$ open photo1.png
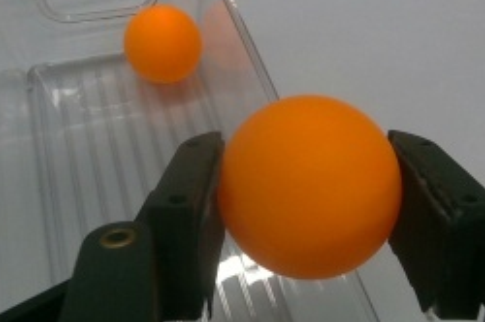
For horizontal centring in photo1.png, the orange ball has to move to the right.
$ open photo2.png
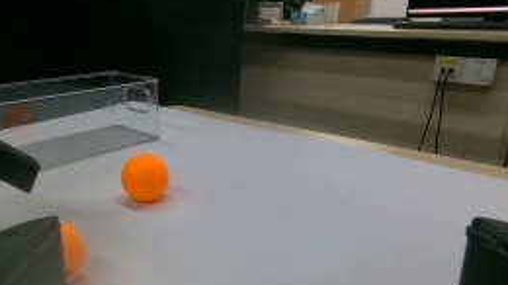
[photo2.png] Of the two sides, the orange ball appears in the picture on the left.
